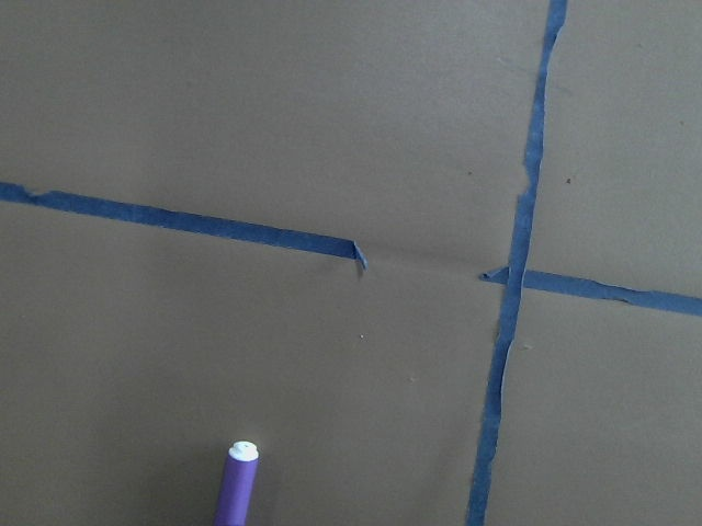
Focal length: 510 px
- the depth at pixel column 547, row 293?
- 28.0 centimetres
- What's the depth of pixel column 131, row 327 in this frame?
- 27.3 centimetres
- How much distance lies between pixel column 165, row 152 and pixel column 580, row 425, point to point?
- 27.2 centimetres
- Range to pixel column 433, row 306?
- 27.8 centimetres
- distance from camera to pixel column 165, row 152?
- 27.8 centimetres
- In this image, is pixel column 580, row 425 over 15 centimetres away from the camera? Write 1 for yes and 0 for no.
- 1
